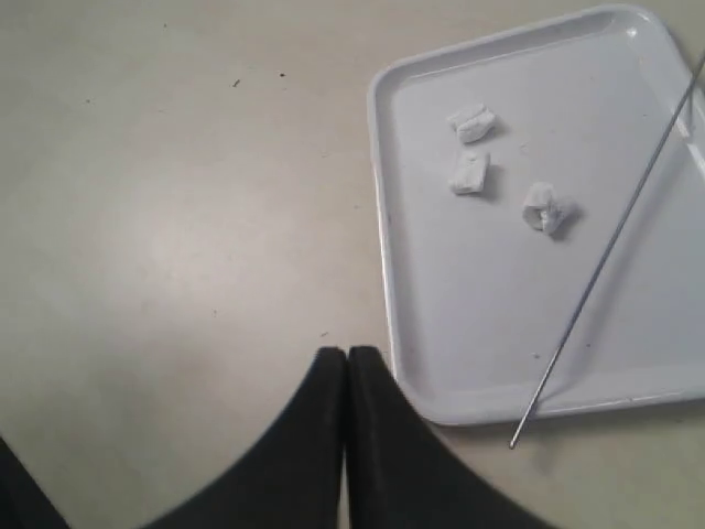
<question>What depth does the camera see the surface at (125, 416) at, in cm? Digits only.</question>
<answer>32.2</answer>
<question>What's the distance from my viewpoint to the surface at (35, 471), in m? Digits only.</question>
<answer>0.320</answer>
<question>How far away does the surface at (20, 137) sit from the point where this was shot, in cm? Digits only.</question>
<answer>49.9</answer>
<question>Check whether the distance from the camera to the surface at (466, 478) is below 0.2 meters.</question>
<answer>yep</answer>
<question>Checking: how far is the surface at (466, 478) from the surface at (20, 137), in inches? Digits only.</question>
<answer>21.5</answer>
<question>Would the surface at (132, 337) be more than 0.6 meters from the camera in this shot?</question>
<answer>nope</answer>
